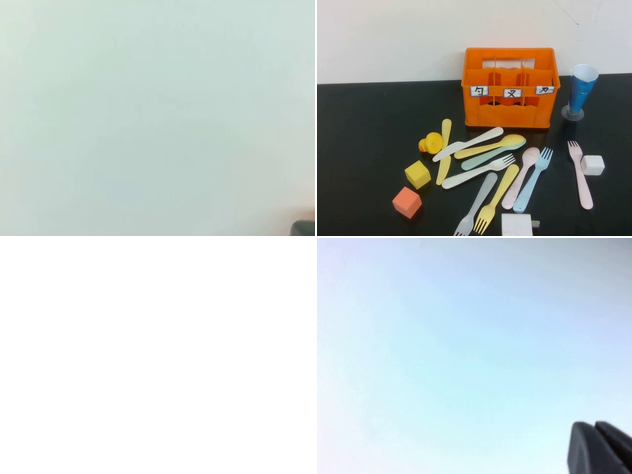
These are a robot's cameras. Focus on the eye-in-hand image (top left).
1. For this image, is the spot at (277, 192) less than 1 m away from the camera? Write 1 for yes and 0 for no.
1
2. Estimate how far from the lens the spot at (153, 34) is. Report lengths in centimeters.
47.7 cm
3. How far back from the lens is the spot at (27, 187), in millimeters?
525 mm
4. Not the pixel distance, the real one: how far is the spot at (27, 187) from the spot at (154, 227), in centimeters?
15.7 cm
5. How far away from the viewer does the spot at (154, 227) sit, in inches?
22.1 in
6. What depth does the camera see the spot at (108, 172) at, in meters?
0.529 m
